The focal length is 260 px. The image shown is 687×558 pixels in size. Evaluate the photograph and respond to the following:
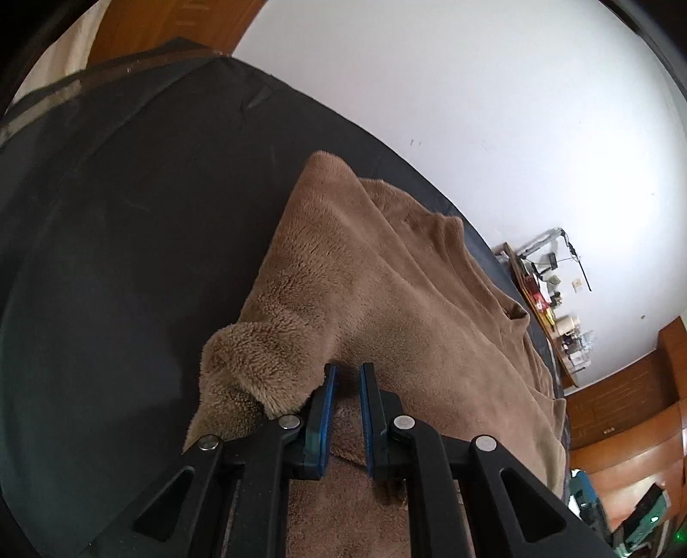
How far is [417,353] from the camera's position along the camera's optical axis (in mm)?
164

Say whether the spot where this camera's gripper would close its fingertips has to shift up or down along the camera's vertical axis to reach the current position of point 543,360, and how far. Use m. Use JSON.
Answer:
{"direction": "down", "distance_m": 0.103}

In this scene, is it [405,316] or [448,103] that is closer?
[405,316]

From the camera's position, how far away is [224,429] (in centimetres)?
8.4

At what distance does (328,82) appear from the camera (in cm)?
116.6

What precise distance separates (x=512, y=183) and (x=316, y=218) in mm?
1744

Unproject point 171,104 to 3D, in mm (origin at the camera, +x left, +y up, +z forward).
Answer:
(173, 193, 163)

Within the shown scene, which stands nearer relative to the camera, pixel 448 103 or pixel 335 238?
pixel 335 238

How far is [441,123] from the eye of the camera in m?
1.21

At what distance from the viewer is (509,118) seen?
1.04m

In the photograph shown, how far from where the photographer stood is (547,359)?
510 millimetres

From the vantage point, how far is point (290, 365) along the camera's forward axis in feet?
0.33

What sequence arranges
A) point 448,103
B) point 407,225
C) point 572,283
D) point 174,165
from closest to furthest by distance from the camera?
1. point 174,165
2. point 407,225
3. point 448,103
4. point 572,283

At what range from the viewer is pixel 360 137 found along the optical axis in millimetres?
353

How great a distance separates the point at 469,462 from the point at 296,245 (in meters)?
0.13

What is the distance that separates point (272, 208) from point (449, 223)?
9.07 inches

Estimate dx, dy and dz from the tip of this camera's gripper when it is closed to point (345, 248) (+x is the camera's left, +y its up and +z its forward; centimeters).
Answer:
(0.0, 6.7, 2.9)

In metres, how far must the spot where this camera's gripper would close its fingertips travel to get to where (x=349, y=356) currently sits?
0.008

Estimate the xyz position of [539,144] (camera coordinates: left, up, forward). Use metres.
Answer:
(-1.176, 0.946, 1.072)

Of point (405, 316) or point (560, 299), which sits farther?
point (560, 299)

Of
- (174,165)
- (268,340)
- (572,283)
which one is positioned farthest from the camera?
(572,283)

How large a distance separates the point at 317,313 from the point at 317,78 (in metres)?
1.68

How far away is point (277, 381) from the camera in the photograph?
3.68 inches

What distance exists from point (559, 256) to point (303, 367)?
2.23m

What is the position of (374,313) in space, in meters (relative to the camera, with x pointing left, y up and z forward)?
(-0.017, -0.008, 0.156)

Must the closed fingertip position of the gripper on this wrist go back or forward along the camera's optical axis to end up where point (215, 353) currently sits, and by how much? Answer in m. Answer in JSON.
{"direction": "back", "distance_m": 0.034}

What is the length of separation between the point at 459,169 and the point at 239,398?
5.650ft
